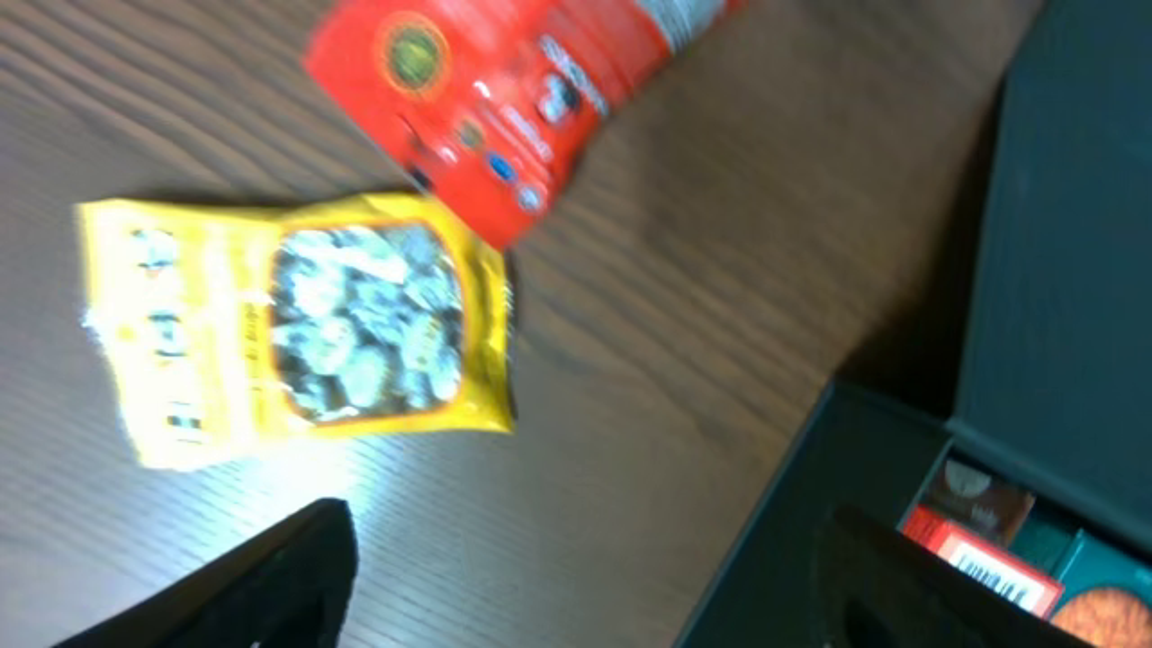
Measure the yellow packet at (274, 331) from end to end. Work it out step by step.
Physical size ≈ 17.0 cm
Edge pixels: (98, 335), (510, 327)
Size in the image = √((510 − 98)² + (335 − 327)²) = 412 px
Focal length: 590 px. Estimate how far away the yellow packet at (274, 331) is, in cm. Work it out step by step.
Depth = focal length × physical size ÷ size in the image = 590 × 17.0 ÷ 412 = 24.3 cm
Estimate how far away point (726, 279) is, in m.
0.272
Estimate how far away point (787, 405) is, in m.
0.283
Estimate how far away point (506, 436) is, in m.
0.273
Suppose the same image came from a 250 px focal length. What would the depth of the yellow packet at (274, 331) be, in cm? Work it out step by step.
Depth = focal length × physical size ÷ size in the image = 250 × 17.0 ÷ 412 = 10.3 cm
